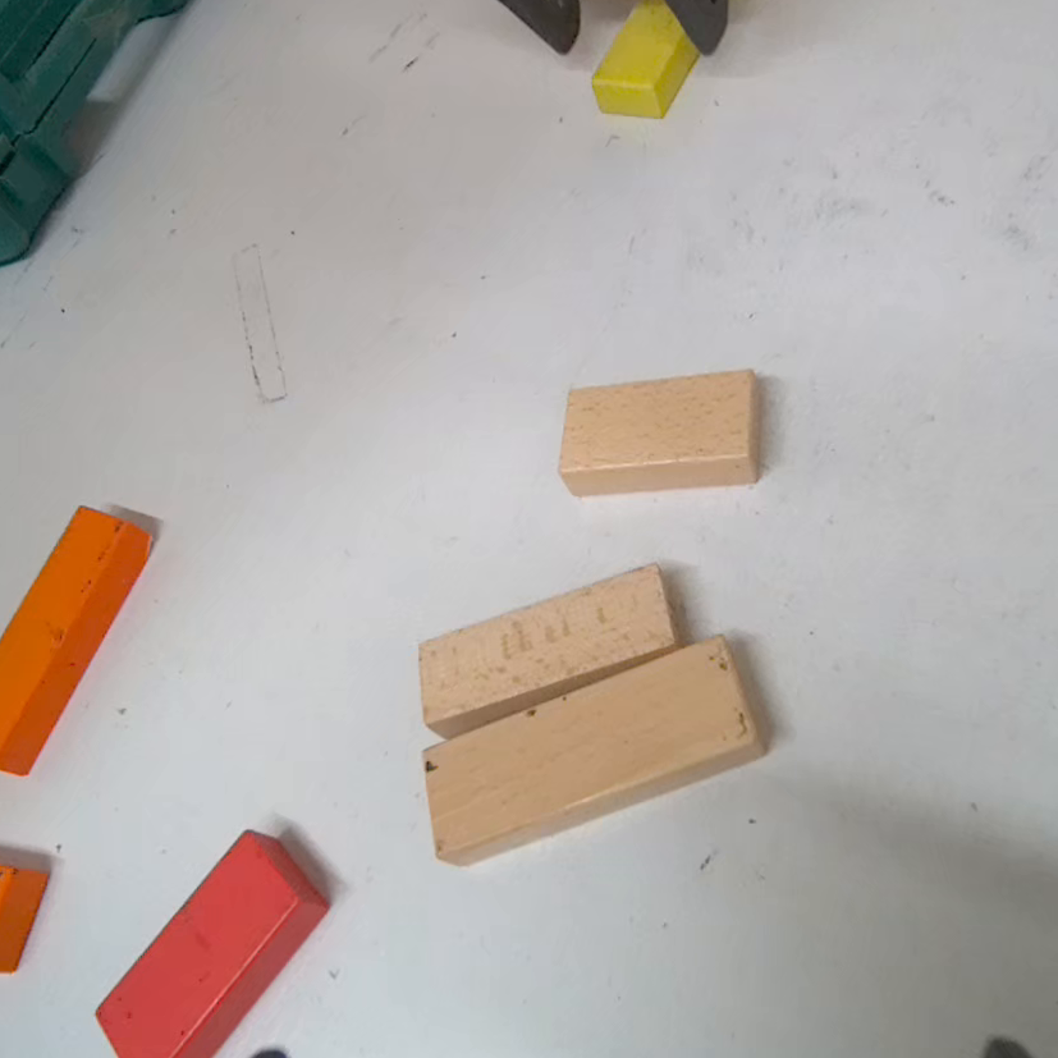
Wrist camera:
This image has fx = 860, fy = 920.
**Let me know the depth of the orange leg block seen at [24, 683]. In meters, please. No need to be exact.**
0.30

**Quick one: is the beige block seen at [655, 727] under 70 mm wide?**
Yes.

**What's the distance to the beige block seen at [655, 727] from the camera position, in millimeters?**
226

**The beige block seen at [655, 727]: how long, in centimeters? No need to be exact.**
9

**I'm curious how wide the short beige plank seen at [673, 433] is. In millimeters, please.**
33

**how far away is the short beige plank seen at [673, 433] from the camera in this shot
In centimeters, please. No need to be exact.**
26

